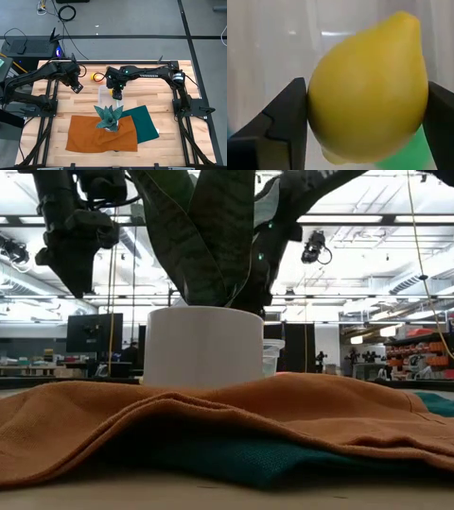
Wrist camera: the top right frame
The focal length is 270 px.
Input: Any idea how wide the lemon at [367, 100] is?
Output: About 4.1 centimetres
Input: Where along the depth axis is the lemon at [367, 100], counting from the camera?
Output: About 8.6 centimetres
